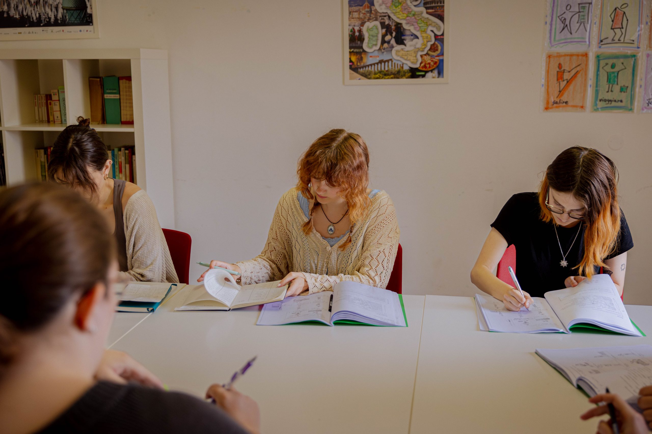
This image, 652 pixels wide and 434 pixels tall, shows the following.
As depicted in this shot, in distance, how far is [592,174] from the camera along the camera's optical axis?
5.68 ft

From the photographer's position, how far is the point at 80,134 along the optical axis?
202cm

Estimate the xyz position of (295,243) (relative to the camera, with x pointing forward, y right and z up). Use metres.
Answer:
(2.14, -0.13, -0.11)

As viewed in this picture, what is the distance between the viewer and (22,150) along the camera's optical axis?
3139mm

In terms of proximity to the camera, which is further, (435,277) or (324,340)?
(435,277)

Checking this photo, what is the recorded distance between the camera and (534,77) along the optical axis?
271 centimetres

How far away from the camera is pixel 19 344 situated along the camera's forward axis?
0.62 m

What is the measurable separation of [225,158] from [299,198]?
1132 millimetres

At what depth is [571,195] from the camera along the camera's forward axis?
69.4 inches

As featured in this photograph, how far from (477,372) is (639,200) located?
2008 millimetres

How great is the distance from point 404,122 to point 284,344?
1.78 m

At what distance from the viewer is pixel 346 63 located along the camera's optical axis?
2865mm

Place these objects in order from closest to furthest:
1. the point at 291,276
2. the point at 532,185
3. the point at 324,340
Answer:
1. the point at 324,340
2. the point at 291,276
3. the point at 532,185

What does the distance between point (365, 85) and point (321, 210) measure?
3.48 ft

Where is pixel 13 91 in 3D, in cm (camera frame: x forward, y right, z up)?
(307, -189, 76)

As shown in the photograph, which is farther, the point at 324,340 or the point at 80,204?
the point at 324,340

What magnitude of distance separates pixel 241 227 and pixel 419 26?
1587 mm

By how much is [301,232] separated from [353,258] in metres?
0.24

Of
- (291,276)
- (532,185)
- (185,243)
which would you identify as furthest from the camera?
(532,185)

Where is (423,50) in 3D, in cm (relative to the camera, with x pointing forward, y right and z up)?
(278, 53, 91)

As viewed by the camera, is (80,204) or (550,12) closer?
(80,204)

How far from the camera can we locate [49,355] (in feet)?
2.10

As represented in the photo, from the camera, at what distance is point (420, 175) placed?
9.62ft
